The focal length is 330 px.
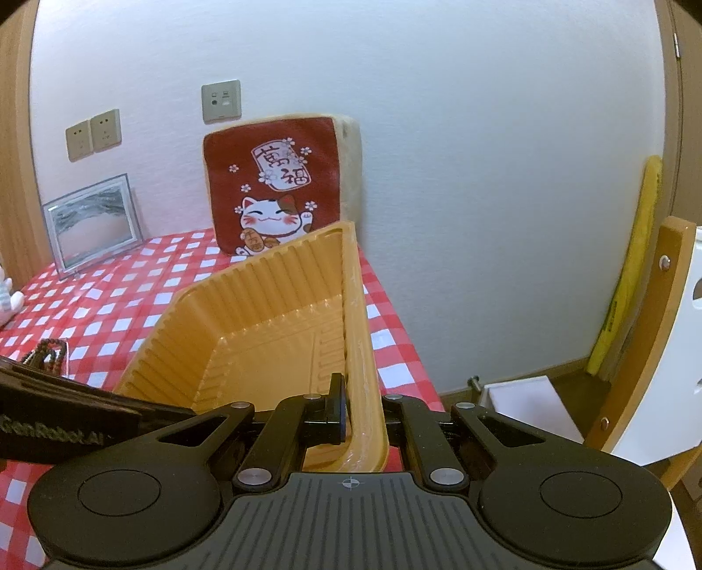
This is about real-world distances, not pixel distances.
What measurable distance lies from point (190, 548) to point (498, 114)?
0.919 m

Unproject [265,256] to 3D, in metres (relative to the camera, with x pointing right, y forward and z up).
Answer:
(-0.088, 0.326, 0.048)

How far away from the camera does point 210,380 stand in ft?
0.903

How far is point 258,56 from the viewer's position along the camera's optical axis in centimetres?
53.1

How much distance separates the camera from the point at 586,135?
0.726 m

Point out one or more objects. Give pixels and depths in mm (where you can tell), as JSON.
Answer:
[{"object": "red lucky-cat cushion", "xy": [274, 189], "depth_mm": 488}, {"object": "yellow pole", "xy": [628, 272], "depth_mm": 992}, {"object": "wooden chair", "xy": [650, 333]}]

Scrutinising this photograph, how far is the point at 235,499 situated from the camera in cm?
4.7

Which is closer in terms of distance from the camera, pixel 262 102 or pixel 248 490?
pixel 248 490

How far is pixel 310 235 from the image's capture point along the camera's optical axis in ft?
1.054

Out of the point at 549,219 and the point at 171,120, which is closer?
the point at 171,120

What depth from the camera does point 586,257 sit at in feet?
3.177

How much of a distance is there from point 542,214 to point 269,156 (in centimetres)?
80.6

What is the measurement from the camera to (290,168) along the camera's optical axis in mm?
467

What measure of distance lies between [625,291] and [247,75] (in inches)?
59.79

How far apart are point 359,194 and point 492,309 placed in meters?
0.627

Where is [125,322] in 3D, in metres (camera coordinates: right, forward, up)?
(-0.319, 0.383, -0.028)

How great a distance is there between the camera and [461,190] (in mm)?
775

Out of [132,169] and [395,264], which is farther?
[395,264]
